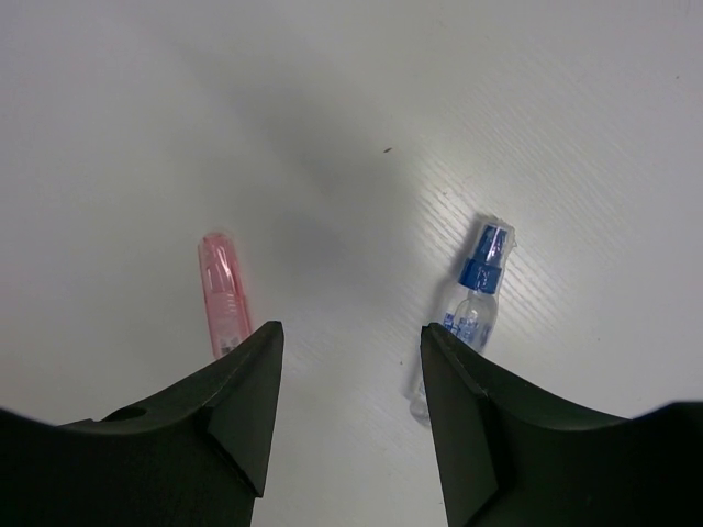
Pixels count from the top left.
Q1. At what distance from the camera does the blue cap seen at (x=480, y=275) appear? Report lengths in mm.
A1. Looks like 249 millimetres.

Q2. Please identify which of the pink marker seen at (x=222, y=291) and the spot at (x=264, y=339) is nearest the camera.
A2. The spot at (x=264, y=339) is nearer the lens.

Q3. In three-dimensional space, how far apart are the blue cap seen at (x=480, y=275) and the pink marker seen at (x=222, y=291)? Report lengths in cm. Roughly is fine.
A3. 16 centimetres or so.

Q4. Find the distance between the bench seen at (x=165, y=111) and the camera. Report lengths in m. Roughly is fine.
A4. Depth: 0.26 metres.

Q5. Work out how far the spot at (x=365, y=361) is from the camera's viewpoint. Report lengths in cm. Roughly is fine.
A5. Roughly 29 centimetres.

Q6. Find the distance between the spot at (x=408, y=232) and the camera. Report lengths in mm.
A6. It's 268 millimetres away.

